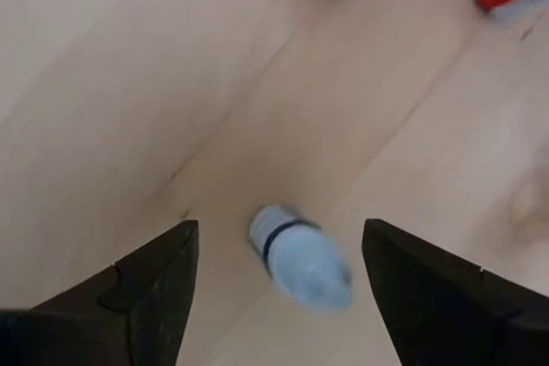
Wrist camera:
Query: How far sideways must you move the gripper to be aligned with the tiny bottle at 307,264?
Result: right 0.7cm
